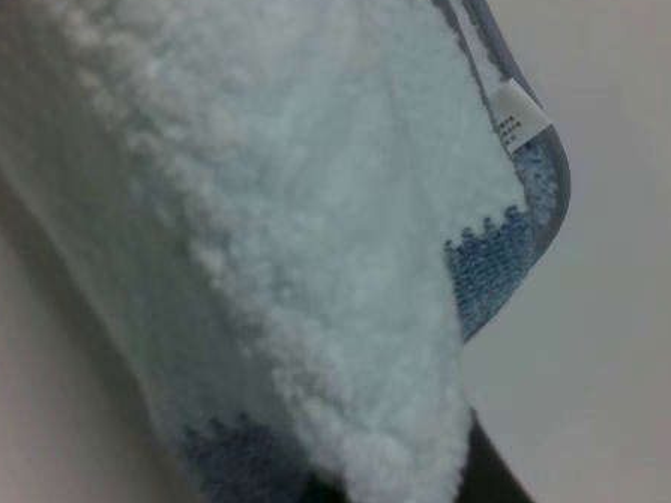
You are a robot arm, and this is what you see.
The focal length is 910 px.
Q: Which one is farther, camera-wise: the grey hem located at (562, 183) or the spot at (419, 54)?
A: The grey hem located at (562, 183).
